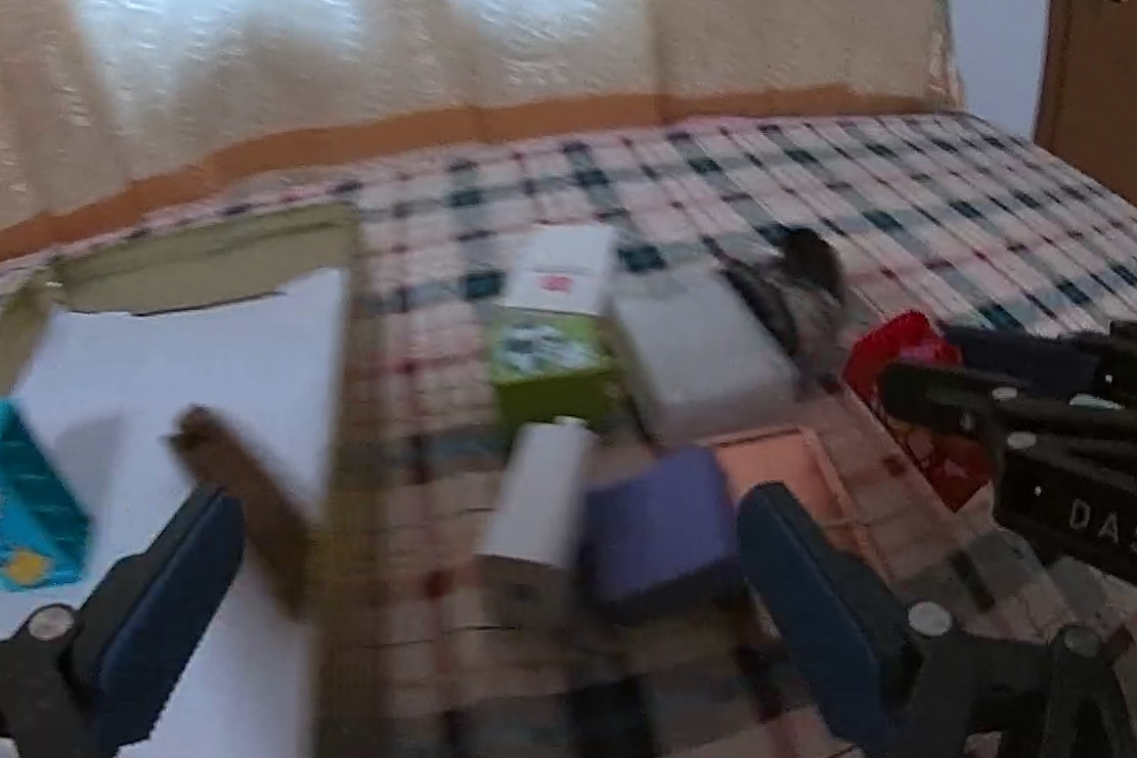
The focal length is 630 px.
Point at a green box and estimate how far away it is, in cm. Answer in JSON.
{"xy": [550, 359], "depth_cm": 21.1}
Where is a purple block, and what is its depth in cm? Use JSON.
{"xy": [658, 531], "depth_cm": 15.2}
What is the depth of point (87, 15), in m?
0.339
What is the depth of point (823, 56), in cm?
46.0
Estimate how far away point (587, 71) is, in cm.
44.9
